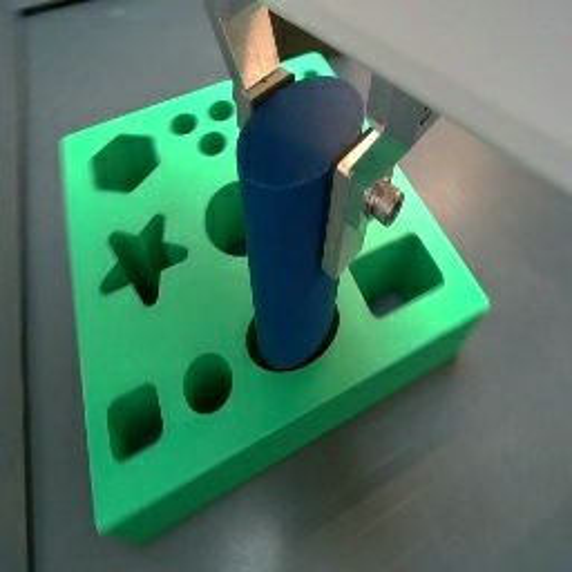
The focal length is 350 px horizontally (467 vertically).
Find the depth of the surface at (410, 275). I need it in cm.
25.4 centimeters
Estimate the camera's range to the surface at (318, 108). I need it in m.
0.127 meters
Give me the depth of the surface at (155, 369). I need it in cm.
19.4 centimeters
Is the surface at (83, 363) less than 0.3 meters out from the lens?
Yes
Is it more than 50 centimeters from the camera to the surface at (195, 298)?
No
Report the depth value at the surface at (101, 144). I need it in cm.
27.5 centimeters
